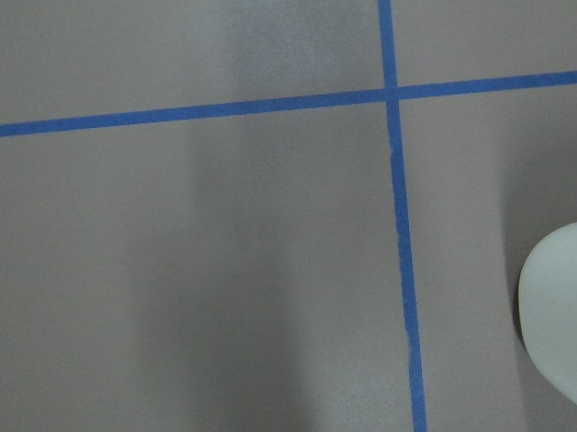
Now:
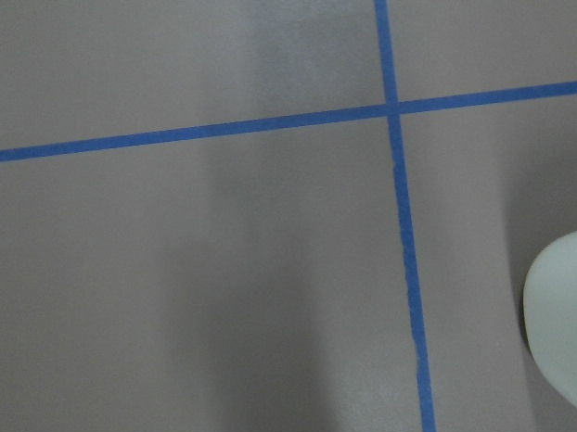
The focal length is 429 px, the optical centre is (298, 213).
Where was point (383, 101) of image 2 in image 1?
[382, 85]
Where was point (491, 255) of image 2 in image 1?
[487, 246]
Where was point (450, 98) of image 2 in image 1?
[450, 85]
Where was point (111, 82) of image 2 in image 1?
[97, 56]
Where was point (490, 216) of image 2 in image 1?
[487, 207]
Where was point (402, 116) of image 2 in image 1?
[401, 101]
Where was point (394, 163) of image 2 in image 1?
[392, 150]
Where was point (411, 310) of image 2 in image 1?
[405, 300]
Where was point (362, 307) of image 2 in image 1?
[355, 297]
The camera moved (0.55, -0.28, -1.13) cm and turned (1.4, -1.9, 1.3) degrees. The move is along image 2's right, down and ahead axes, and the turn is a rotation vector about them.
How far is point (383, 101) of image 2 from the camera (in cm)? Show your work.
Match in image 1: (382, 85)
Lens distortion: small
With the camera's turn undone = (382, 85) rotated by (-1.4, 1.9, -1.3) degrees = (393, 93)
Shift in x = 393 - 383 = 10 px
Pixels from centre = 393 - 298 = 95 px
Depth = (focal length * move right - pixels from centre * move ahead) / shift = (429 * 0.55 - 95 * (-1.13)) / 10 = (235.95 - (-107.35)) / 10 = 343.3 / 10 = 34.3 cm
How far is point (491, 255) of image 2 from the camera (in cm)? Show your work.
Match in image 1: (487, 246)
Lens distortion: small
With the camera's turn undone = (487, 246) rotated by (-1.4, 1.9, -1.3) degrees = (505, 253)
Shift in x = 505 - 491 = 14 px
Pixels from centre = 505 - 298 = 207 px
Depth = (focal length * move right - pixels from centre * move ahead) / shift = (429 * 0.55 - 207 * (-1.13)) / 14 = (235.95 - (-233.91)) / 14 = 469.86 / 14 = 33.6 cm
